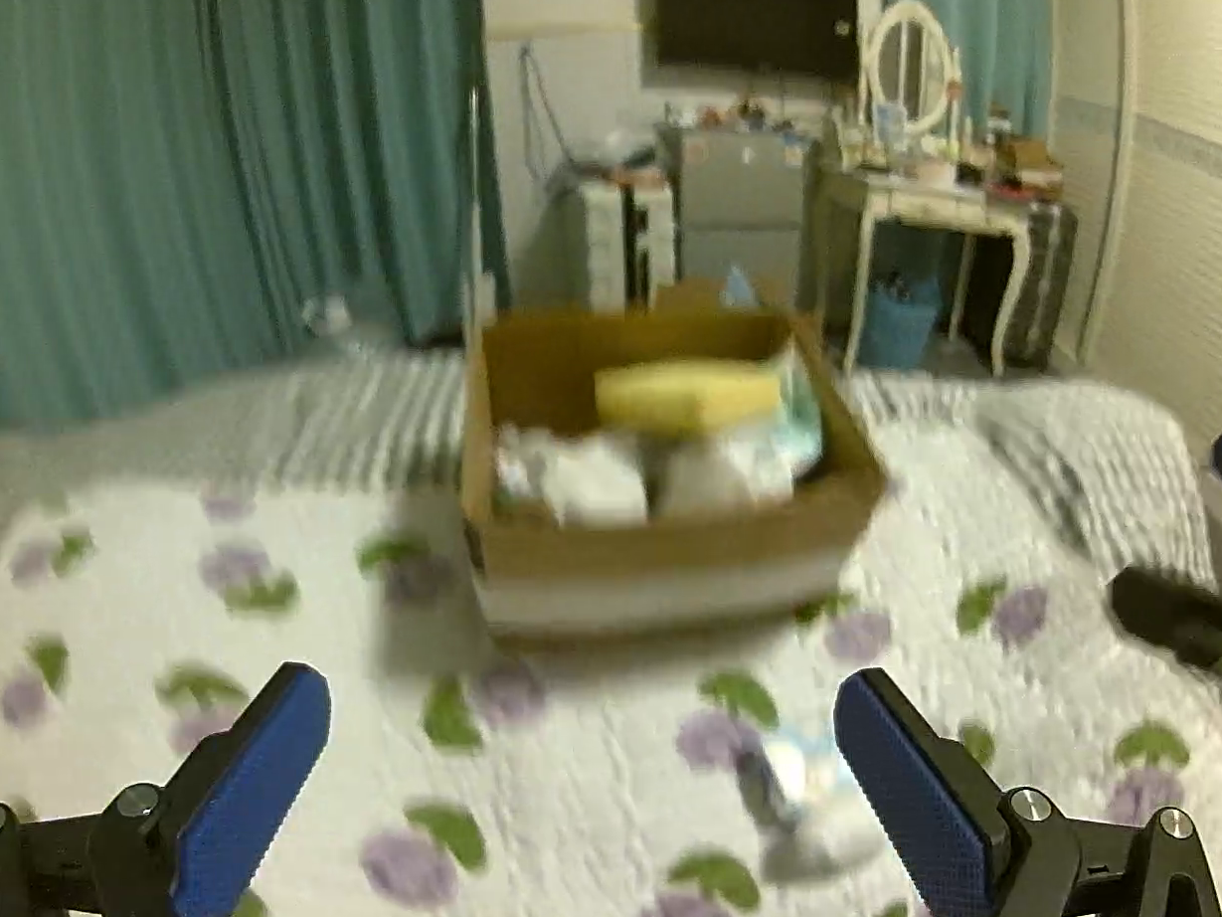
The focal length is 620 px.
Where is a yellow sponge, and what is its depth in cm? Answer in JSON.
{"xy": [673, 397], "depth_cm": 32.2}
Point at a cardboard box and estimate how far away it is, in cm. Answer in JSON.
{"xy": [546, 581], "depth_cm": 29.3}
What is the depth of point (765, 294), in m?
1.740
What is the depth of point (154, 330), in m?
1.274
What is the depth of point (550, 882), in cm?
25.2
